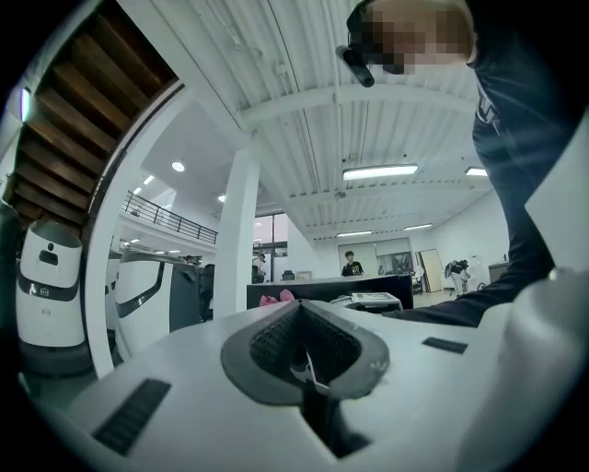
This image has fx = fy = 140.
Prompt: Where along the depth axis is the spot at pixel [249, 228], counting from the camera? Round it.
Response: 124 cm.

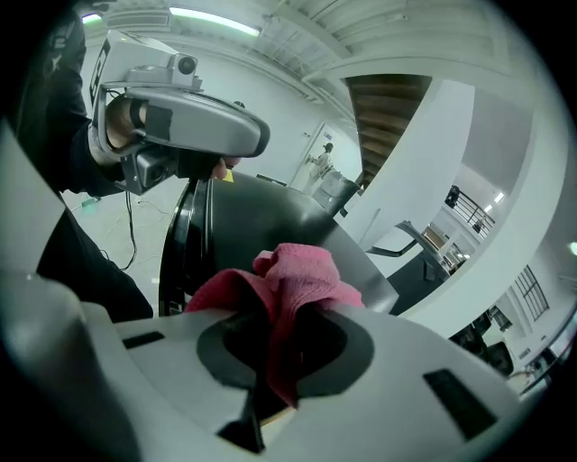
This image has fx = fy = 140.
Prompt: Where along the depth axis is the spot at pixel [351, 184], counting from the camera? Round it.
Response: 218 cm.

